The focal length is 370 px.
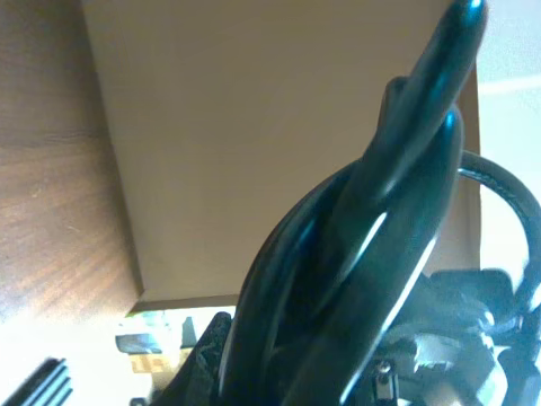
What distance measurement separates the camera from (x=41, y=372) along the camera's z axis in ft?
1.712

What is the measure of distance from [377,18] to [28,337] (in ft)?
2.773

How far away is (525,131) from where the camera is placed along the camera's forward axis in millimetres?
2185

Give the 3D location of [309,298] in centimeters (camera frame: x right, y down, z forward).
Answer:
(0.8, 1.9, 7.4)

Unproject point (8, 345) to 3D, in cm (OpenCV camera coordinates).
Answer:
(-34.7, 18.9, 47.1)

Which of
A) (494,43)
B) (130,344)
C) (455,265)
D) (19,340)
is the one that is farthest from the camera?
(130,344)

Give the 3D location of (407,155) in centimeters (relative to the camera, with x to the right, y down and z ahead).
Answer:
(2.5, -0.9, 6.8)

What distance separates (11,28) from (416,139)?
2.282ft

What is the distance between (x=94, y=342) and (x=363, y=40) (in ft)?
2.632

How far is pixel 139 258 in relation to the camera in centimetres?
88.6

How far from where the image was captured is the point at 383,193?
69 millimetres

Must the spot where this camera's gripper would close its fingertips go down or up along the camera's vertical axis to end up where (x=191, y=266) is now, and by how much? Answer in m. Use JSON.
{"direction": "down", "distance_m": 0.121}

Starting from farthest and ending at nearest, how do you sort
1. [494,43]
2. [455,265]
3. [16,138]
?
[494,43] → [455,265] → [16,138]

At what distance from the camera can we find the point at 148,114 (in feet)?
2.697

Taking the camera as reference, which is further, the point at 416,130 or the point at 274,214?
the point at 274,214

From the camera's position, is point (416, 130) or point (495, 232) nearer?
point (416, 130)

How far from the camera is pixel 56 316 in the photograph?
57.2 centimetres

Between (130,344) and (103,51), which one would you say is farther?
(130,344)

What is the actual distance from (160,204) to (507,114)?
2.170m

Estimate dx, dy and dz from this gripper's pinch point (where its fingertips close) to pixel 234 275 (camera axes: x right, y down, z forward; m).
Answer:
(-0.083, 0.142, 0.791)

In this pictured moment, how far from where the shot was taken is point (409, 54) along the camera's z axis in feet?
2.521

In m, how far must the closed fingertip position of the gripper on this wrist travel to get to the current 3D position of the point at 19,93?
0.629

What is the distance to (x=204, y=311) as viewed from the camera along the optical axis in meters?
0.901

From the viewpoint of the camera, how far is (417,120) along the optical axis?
68 millimetres

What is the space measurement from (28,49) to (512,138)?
244.8 cm

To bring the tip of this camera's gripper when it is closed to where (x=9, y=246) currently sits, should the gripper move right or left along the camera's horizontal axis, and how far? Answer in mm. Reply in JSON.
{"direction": "left", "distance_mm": 358}

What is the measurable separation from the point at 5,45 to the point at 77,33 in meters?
0.234
